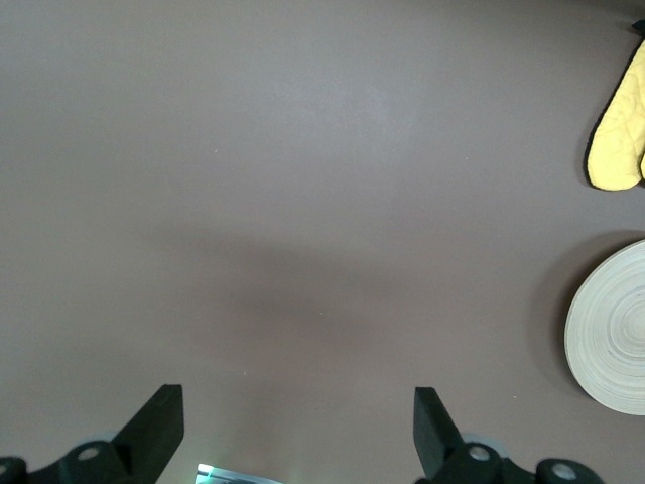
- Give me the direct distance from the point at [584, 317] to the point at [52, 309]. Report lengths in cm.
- 84.7 cm
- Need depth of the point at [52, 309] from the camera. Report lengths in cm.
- 62.6 cm
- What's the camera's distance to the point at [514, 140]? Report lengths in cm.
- 57.9 cm
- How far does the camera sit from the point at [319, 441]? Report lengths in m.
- 0.679 m
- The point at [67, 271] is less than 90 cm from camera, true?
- Yes
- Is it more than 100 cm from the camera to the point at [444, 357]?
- No
